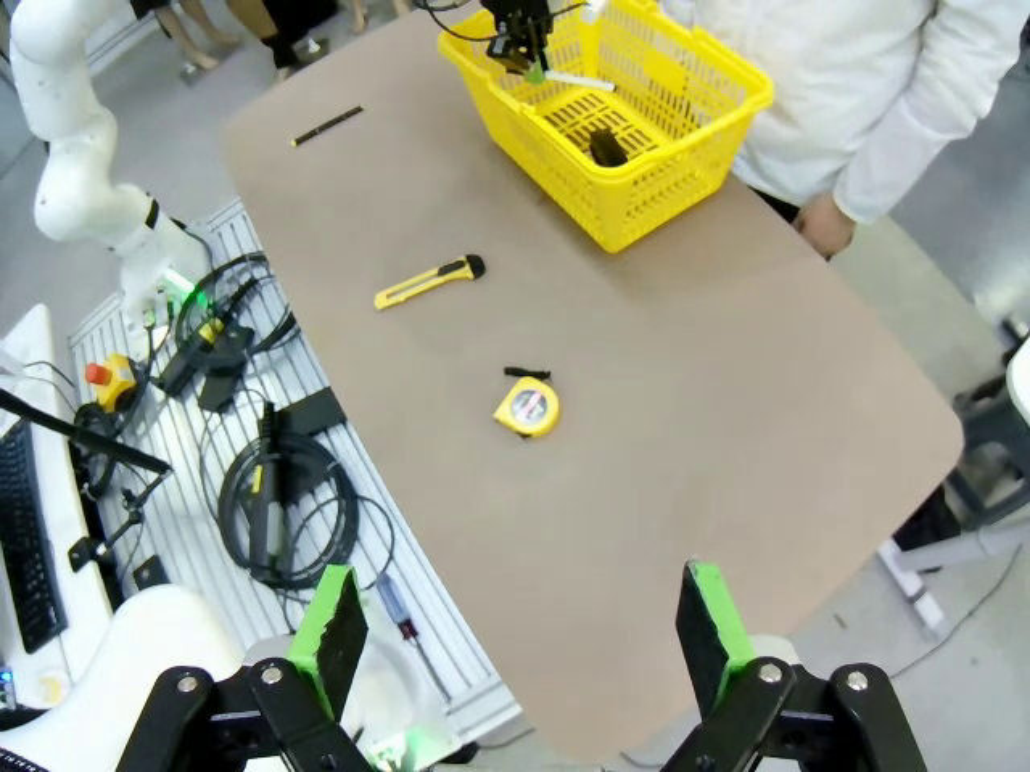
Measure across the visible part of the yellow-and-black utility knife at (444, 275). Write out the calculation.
True size ≈ 14.3 cm
Opposite edges: (375, 299), (483, 263)
Size in pixels = sqrt((483 - 375)^2 + (299 - 263)^2) = 114 px
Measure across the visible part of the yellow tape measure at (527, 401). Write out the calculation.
True size ≈ 5.9 cm
Opposite edges: (505, 396), (558, 410)
Size in pixels = sqrt((558 - 505)^2 + (410 - 396)^2) = 55 px
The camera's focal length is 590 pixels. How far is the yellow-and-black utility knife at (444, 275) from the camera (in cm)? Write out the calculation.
Distance = focal length * true size / size in pixels = 590 * 14.3 / 114 = 74.0 cm
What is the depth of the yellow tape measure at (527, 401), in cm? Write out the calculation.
Distance = focal length * true size / size in pixels = 590 * 5.9 / 55 = 63.3 cm
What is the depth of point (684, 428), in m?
0.608
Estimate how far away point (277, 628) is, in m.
0.727
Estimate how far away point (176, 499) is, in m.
0.825
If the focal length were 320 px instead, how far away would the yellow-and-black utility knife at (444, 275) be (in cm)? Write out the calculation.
Distance = focal length * true size / size in pixels = 320 * 14.3 / 114 = 40.1 cm
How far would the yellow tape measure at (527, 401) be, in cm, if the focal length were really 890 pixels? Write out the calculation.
Distance = focal length * true size / size in pixels = 890 * 5.9 / 55 = 95.5 cm
